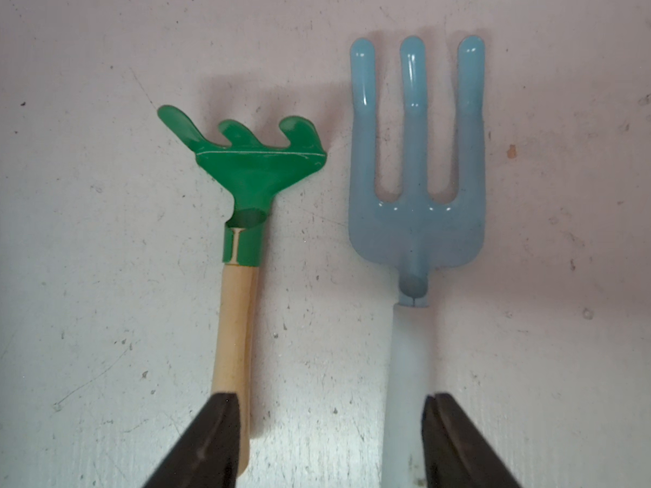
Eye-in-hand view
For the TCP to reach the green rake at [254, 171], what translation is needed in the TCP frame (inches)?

left 2, then up 1, then forward 4

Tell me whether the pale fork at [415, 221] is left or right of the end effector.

right

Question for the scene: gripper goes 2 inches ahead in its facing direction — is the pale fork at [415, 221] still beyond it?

yes

